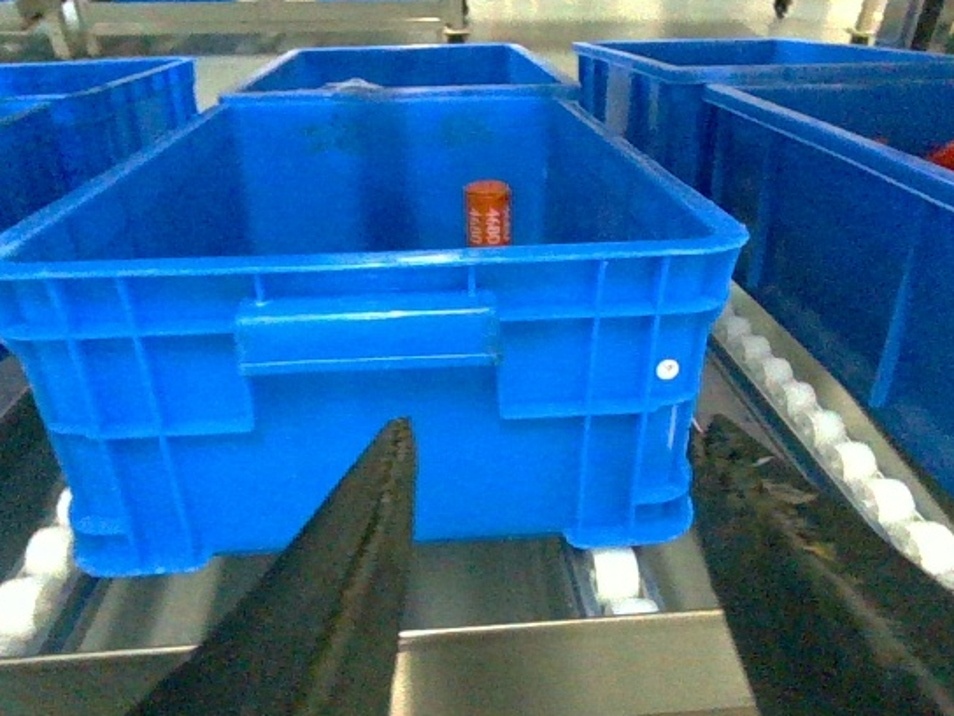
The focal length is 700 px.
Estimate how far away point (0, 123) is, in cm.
59.7
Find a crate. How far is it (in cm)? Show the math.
Position in the image: (214, 320)
Opposite edges: (8, 346), (723, 303)
Span in the image = √((723 − 8)² + (346 − 303)²) = 716 px
Actual span ≈ 30.1 cm
Depth = focal length × actual span / span in the image = 700 × 30.1 / 716 = 29.4 cm
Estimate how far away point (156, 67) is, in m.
0.946
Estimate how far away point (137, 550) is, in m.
0.332
